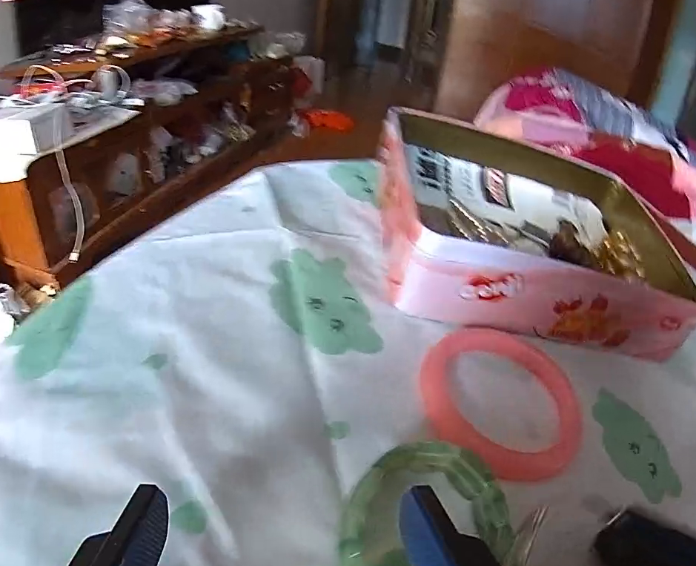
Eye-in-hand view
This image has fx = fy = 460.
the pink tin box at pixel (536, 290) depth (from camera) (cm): 20
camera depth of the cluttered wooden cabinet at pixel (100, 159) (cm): 98
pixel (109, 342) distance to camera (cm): 16
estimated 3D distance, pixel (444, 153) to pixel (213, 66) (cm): 145
